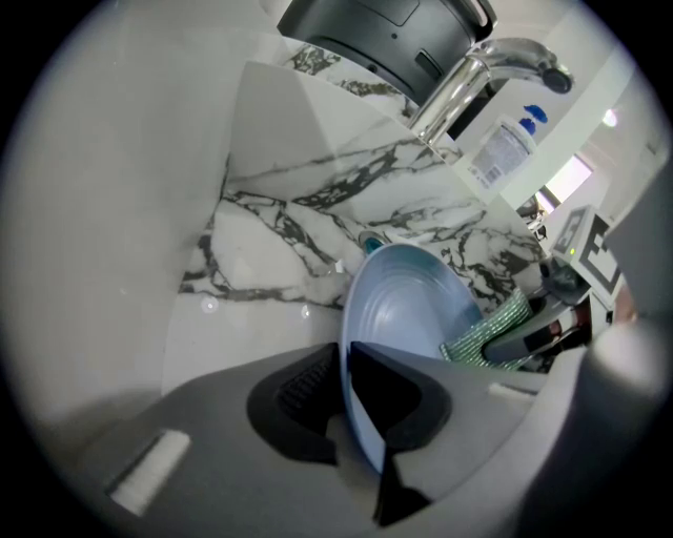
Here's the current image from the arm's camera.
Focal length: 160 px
For this image, determine the depth of the point at (x=305, y=263). A rough figure will do. Tell me briefly.
Its depth is about 14cm.
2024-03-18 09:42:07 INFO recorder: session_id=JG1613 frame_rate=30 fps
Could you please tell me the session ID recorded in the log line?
The session ID is JG1613.
The point at (x=246, y=252) vs the point at (x=396, y=174), which is nearer the lens? Tell me briefly.
The point at (x=246, y=252) is the nearer one.
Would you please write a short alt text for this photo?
A fisheye view of a gripper holding a blue plate over a white and dark-veined marble surface, with a green mesh scrubber beside it and a chrome tap behind.
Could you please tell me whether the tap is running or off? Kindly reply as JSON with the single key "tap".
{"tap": "off"}
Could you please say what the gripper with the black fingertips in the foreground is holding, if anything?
It is holding a light blue plate by its rim.
Give the depth of the marble sink at (x=305, y=210) relative to the camera. A rough figure will do. Tell me briefly.
Its depth is about 18cm.
The point at (x=370, y=288) is how far from the marble sink at (x=305, y=210)? A rough figure will do. Tell me briefly.
roughly 12cm
